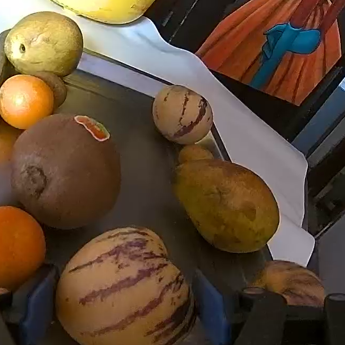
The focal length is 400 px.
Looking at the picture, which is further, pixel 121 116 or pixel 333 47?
pixel 333 47

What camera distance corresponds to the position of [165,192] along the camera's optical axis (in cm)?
27.1

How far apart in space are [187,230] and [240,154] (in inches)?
7.03

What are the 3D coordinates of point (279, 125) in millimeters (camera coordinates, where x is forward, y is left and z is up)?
(1358, -381, 166)

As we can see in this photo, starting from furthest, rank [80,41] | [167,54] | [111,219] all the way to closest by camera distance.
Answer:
[167,54] → [80,41] → [111,219]

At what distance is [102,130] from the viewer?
18.8 cm

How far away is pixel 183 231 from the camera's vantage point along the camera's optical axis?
9.90 inches

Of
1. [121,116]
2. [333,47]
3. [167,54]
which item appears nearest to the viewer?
[121,116]

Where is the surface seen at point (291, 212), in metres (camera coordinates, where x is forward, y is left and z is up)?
(0.385, -0.122, -0.040)

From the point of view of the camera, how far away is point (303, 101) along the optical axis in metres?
1.316

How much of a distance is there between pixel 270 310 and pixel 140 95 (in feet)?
0.973

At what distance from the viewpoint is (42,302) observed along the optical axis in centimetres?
10.9

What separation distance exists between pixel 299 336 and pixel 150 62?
0.409m

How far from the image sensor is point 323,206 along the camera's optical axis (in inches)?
90.92

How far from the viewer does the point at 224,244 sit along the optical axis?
237mm

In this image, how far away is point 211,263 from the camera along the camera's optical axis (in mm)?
242

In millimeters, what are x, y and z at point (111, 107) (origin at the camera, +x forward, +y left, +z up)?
(315, 49, 53)

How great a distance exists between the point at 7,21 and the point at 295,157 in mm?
398

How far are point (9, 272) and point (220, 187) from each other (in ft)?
0.439

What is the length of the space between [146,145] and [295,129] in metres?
1.243

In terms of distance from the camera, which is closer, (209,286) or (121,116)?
(209,286)

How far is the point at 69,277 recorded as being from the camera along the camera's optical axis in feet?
0.411

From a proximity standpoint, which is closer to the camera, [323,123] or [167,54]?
[167,54]
